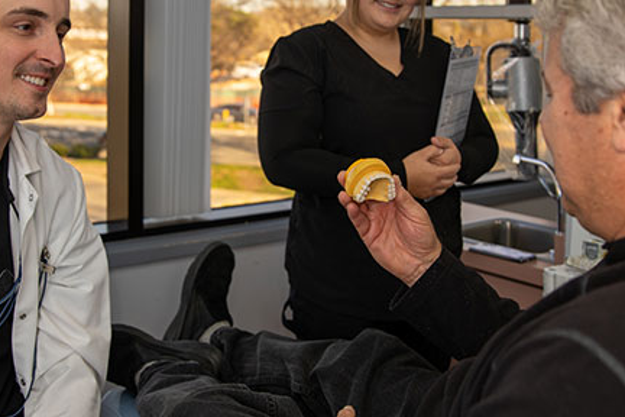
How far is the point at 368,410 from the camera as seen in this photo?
1.61 meters

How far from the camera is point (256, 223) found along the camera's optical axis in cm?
328

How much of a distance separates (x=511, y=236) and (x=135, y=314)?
1.29 metres

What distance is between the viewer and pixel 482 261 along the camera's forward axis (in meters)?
2.44

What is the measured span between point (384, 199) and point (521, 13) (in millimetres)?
873

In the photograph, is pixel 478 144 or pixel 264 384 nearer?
pixel 264 384

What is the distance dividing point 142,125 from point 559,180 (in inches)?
85.5

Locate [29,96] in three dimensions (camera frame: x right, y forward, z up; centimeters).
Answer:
(-50, 151, 20)

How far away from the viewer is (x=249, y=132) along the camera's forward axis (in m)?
3.50

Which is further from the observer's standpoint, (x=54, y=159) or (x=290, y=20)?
(x=290, y=20)

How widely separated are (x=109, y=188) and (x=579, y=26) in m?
2.34

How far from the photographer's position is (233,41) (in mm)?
3391

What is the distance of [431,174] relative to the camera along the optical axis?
6.62 feet

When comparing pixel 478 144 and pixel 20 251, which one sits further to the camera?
pixel 478 144

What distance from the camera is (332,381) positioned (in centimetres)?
171

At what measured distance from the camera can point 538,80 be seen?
7.41ft

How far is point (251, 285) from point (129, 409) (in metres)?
1.41

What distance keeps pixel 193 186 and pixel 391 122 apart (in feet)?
3.96

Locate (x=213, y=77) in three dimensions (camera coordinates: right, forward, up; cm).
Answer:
(-38, 331, 50)

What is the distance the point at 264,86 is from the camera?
2.11 m

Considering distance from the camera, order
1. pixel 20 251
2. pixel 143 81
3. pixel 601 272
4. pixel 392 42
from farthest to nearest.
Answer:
pixel 143 81, pixel 392 42, pixel 20 251, pixel 601 272

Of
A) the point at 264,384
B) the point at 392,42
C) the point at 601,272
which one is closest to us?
the point at 601,272

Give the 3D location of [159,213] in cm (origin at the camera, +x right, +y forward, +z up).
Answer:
(-55, 311, -2)
